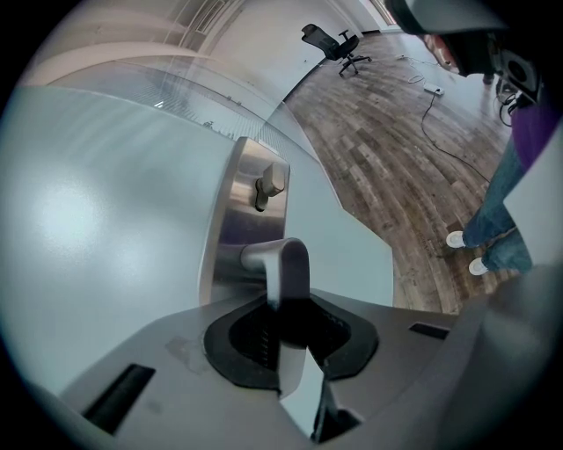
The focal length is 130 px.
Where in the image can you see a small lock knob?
(269, 183)

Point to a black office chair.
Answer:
(338, 47)

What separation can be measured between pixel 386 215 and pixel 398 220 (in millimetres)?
91

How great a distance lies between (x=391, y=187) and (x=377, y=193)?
121mm

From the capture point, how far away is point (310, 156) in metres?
1.354

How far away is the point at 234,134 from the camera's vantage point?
2.049 feet

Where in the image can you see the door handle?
[286, 259]

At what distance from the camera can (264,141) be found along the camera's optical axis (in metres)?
0.814

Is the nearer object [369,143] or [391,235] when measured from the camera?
[391,235]

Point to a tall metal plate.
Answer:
[231,211]

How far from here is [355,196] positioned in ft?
3.499

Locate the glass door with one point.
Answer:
(96, 220)

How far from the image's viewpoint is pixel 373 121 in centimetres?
104.8

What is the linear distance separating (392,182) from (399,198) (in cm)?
14.8

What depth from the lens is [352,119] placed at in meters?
1.265

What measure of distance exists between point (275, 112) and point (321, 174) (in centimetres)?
117.3

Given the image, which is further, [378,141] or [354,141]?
[354,141]

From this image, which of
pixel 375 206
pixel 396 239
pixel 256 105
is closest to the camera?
pixel 396 239

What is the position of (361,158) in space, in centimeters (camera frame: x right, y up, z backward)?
(73.9, 63.4, -110.1)

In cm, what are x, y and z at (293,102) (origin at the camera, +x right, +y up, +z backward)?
(22.7, 310.3, -266.7)

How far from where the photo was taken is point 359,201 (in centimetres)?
103.3

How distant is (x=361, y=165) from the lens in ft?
3.547
